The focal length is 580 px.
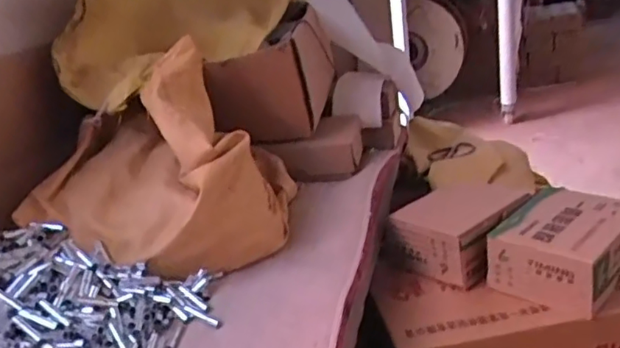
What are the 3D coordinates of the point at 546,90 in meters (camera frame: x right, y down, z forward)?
(0.908, -0.320, 2.261)

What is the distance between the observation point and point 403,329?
0.702 metres

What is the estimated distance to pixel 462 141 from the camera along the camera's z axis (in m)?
1.143

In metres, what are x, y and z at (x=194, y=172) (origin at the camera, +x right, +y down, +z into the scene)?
(-0.132, -0.002, 0.654)

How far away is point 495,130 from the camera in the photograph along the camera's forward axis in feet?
6.593

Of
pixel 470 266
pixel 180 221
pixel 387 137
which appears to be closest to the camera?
pixel 180 221

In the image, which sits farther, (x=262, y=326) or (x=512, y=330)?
(x=512, y=330)

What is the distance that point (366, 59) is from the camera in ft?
3.411

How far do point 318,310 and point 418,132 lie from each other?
1.937 feet

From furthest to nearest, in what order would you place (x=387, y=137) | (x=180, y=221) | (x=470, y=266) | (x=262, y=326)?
1. (x=387, y=137)
2. (x=470, y=266)
3. (x=180, y=221)
4. (x=262, y=326)

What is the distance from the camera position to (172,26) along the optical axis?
3.172 feet

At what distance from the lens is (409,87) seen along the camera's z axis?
1.079m

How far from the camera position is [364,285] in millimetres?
673

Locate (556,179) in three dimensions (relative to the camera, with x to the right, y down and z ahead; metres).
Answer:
(0.716, 0.017, 1.720)

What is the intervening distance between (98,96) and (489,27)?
157.3cm

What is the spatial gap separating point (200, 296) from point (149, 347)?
0.092 meters

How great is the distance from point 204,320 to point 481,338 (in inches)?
12.42

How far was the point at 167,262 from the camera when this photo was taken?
663mm

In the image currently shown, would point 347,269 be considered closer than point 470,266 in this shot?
Yes

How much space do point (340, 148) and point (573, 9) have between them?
2.072 meters

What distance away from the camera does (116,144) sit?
0.746m

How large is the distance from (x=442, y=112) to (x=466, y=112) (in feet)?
0.340

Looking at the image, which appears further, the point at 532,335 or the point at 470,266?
the point at 470,266
